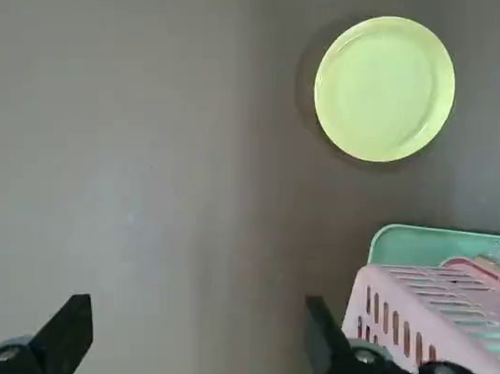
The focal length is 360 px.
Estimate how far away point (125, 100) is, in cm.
48.7
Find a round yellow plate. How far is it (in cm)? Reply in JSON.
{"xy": [384, 81], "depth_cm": 48.5}
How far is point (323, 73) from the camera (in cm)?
47.5
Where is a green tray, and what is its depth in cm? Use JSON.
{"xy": [398, 244], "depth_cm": 52.2}
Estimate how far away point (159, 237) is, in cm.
51.7
